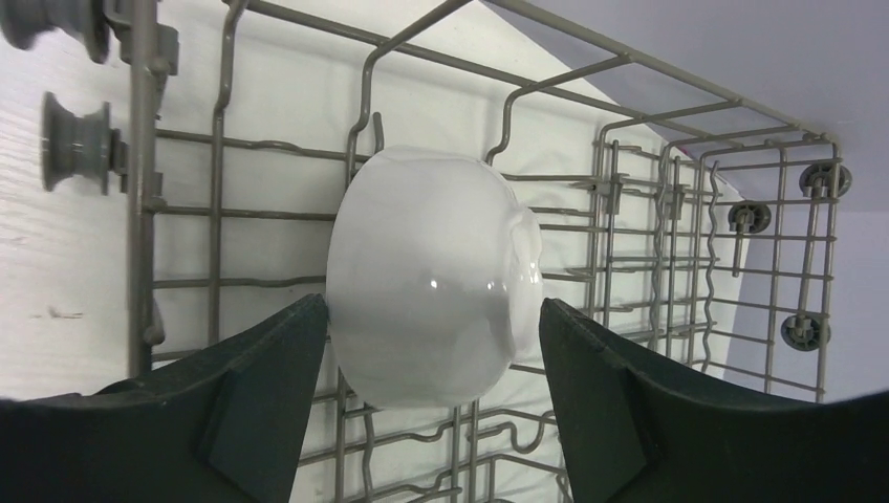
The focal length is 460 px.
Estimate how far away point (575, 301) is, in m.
0.316
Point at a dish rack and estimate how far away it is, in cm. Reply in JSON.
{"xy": [655, 182], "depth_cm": 35.8}
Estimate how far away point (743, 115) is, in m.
0.315
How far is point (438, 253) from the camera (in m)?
0.142
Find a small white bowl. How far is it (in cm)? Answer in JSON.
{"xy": [436, 283], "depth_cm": 14.1}
